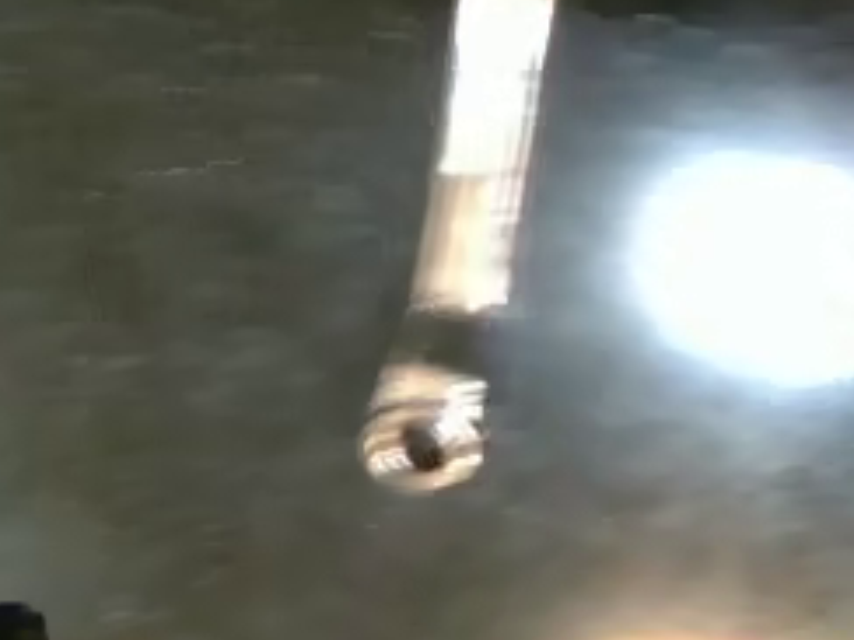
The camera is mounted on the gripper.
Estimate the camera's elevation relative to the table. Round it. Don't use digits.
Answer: eighteen centimetres
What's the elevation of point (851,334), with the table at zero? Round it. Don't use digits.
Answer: zero centimetres
